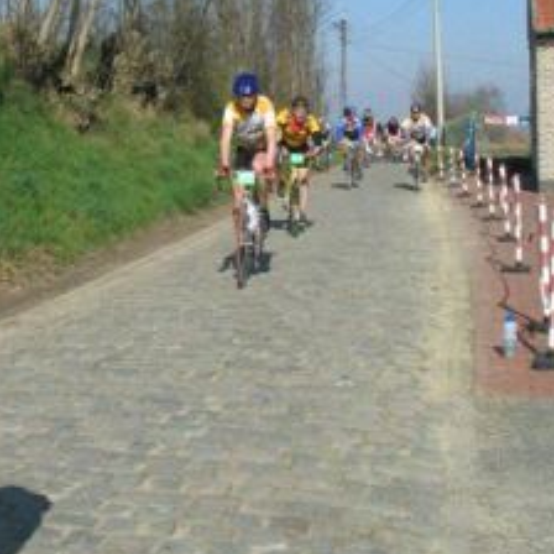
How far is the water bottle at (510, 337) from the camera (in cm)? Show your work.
Endpoints: (509, 311), (509, 357)
Real span ≈ 31.8 cm
Apparent span = 357 - 311 = 46 px
Focal length ≈ 1220 px
Depth = focal length * real span / apparent span = 1220 * 31.8 / 46 = 843.4 cm
